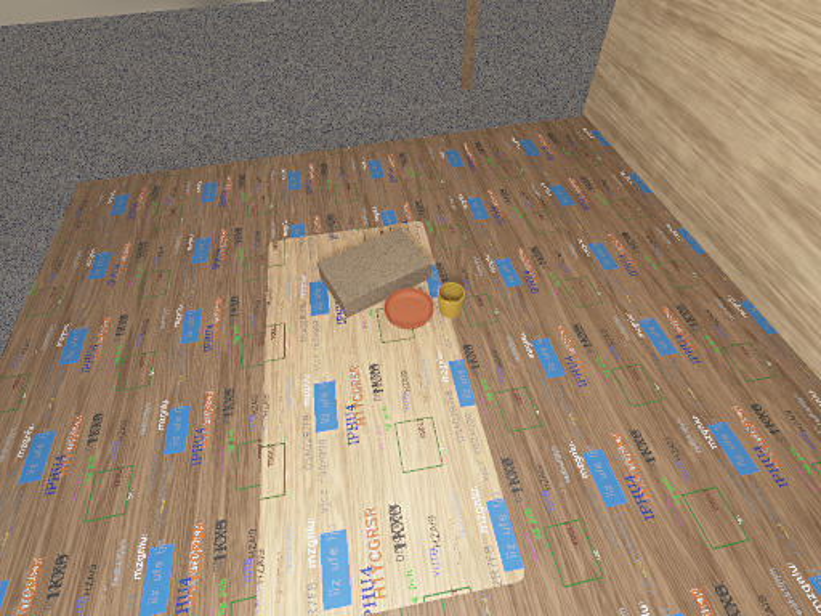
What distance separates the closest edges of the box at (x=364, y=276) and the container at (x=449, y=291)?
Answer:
53 millimetres.
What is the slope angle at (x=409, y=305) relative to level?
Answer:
1°.
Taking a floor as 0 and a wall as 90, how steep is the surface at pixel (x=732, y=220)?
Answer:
90°.
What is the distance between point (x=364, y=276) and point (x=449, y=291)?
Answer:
140 millimetres.
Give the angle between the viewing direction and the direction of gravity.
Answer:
38°.
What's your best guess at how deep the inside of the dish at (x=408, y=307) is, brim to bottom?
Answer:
13 millimetres.
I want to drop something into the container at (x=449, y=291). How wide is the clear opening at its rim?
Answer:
39 millimetres.
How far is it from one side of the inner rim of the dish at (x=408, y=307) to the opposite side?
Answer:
77 millimetres.
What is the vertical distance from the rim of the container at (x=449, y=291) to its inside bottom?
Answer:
38 millimetres.
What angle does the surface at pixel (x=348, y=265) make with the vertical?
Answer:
90°.
